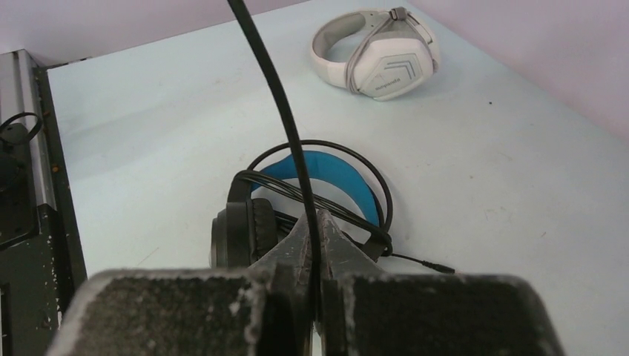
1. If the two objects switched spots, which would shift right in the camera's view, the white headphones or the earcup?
The earcup.
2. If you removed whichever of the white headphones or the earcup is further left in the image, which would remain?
The white headphones.
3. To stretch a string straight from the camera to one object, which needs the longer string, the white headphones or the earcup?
The white headphones.
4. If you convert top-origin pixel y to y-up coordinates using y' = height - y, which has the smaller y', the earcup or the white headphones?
The earcup.
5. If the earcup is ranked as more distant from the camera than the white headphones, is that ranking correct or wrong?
Wrong.
